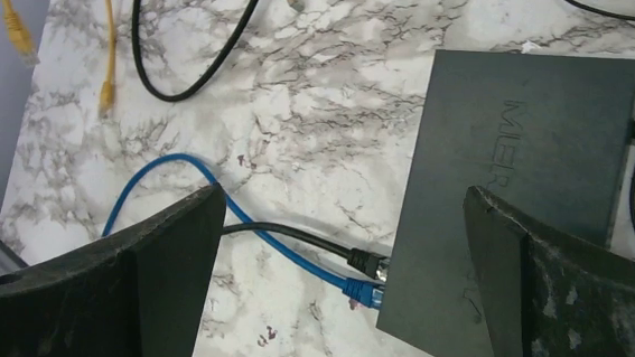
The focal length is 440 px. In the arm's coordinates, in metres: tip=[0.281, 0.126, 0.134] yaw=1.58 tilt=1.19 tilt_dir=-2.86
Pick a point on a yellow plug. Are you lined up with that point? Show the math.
Yellow plug: pixel (18, 35)
Where the gripper would land, going straight down: (454, 212)
Error right in the image: about -0.354 m
Error up in the image: about 0.169 m
Image right, in the arm's axes = (cos(yaw), sin(yaw)) = (cos(1.58), sin(1.58)) = (-0.009, 1.000)
Image up, in the arm's axes = (-sin(yaw), cos(yaw)) = (-1.000, -0.009)
Move = error right * image right + error up * image up = -0.354 * (-0.009, 1.000) + 0.169 * (-1.000, -0.009) = (-0.166, -0.356) m
Goal = tip + move = (0.281, 0.126) + (-0.166, -0.356) = (0.115, -0.230) m
Length of the move = sqrt((-0.166)^2 + (-0.356)^2) = 0.393 m
Lined up (within 0.02 m)? 0.393 >= 0.02, so no
